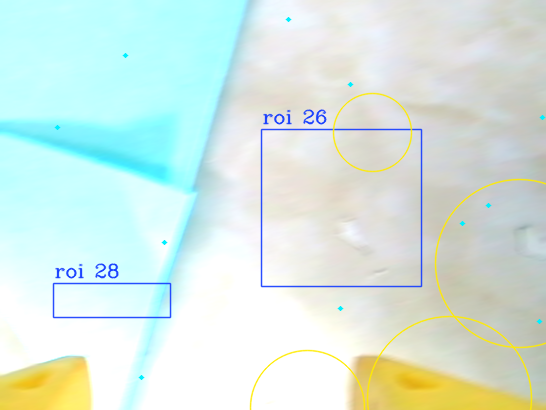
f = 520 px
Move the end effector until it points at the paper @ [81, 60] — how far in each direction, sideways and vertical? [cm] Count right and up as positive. [-4.5, 3.5]
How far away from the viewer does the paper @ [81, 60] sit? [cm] 16.9
